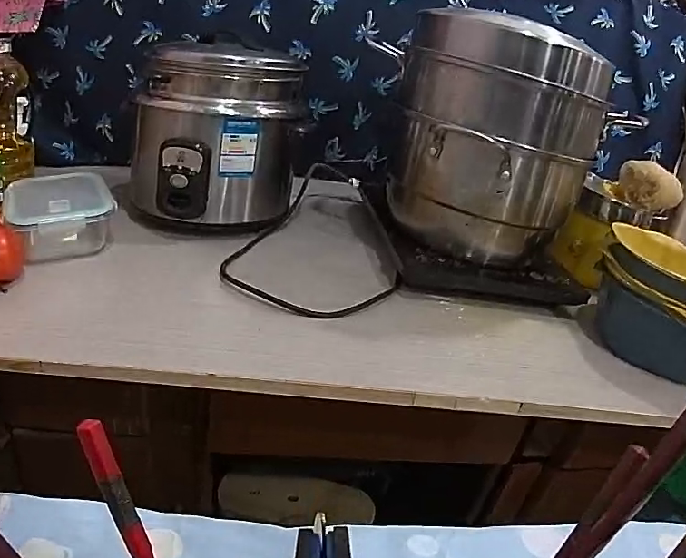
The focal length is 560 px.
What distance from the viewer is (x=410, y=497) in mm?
942

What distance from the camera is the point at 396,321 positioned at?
2.093 feet

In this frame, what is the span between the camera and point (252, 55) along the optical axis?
2.280 ft

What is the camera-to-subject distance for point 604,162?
95.4 centimetres

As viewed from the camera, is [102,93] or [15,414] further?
[102,93]

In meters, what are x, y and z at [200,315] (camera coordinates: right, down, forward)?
(-0.150, 0.036, 0.578)

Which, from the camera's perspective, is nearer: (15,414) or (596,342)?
(15,414)

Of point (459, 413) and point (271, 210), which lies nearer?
point (459, 413)

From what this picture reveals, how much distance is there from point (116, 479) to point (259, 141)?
0.613 m

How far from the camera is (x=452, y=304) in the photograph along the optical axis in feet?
2.328

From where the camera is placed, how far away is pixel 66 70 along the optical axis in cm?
91.1

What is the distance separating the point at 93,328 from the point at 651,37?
3.491 ft

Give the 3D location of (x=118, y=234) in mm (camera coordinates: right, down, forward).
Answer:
(-311, -72, 740)

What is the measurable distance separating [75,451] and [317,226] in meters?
0.487

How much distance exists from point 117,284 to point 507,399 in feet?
1.478

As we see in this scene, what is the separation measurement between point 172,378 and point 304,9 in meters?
0.697

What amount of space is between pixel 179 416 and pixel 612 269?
58.2 cm

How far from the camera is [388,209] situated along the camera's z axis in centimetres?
84.4

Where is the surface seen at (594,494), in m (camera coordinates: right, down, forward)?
(0.418, 0.334, 0.797)

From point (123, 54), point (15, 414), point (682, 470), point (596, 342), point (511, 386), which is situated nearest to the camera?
point (511, 386)

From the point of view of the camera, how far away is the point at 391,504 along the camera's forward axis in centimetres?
97.2

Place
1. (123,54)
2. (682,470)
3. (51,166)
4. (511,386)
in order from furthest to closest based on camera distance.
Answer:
(51,166)
(123,54)
(682,470)
(511,386)

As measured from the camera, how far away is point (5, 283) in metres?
0.575
